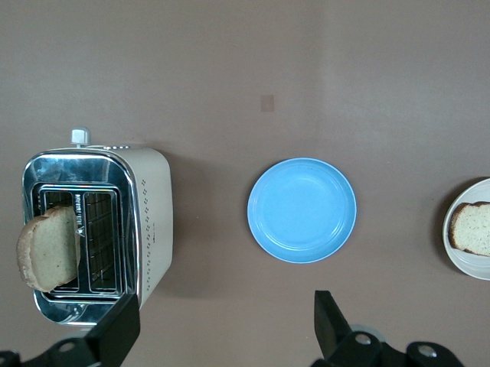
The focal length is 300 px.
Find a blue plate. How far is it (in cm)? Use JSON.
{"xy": [301, 210], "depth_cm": 55.5}
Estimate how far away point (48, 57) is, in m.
0.530
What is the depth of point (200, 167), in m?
0.555
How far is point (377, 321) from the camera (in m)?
0.595
